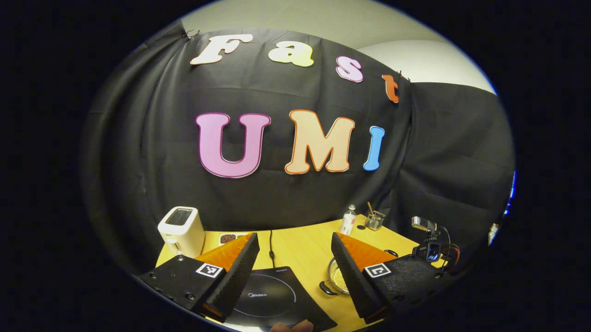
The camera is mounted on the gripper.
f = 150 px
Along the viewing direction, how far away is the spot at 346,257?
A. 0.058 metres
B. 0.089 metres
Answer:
B.
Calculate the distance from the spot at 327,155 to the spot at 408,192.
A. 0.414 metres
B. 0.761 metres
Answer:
B.
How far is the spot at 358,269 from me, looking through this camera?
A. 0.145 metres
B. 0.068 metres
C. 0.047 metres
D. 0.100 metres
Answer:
B.
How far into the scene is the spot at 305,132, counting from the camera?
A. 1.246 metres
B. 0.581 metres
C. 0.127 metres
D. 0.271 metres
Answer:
B.
